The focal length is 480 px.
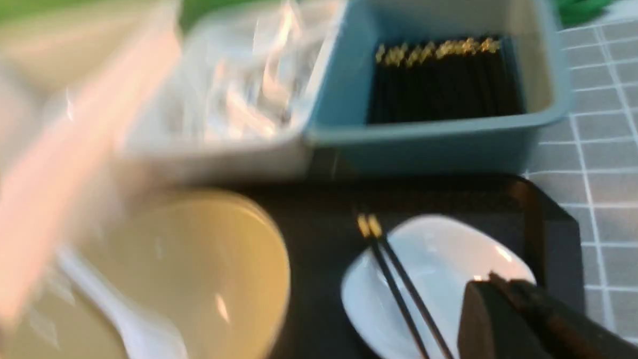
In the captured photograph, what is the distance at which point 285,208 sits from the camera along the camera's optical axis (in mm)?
508

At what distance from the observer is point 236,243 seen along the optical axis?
0.410 meters

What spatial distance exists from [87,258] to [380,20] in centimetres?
44.6

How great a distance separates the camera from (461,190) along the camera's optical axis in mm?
459

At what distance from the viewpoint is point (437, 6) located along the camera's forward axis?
0.601 metres

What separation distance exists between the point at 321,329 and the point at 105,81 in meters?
0.356

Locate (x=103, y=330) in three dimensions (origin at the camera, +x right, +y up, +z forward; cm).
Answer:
(-18.4, -12.9, 41.2)

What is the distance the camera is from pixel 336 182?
1.679 feet

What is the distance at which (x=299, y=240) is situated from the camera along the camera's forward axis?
18.61 inches

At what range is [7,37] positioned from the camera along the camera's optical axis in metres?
0.767

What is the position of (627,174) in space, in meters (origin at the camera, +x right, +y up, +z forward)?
(0.271, 0.005, 0.425)

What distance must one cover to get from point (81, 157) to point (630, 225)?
516 mm

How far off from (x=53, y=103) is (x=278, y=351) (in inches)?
26.31

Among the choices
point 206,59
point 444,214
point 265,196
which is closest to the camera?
point 444,214

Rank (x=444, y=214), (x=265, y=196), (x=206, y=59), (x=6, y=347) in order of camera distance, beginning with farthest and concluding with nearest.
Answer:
1. (x=206, y=59)
2. (x=265, y=196)
3. (x=444, y=214)
4. (x=6, y=347)

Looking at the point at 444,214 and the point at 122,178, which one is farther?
the point at 122,178

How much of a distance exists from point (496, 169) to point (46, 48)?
2.281ft

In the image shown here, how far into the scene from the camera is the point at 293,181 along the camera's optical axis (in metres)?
0.531

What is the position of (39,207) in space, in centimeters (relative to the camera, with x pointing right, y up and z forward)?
(-26.2, -2.7, 45.6)

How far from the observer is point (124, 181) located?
573mm

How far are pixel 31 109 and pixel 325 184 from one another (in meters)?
0.615

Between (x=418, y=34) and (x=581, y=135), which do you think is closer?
(x=581, y=135)

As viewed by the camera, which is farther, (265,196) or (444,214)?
(265,196)
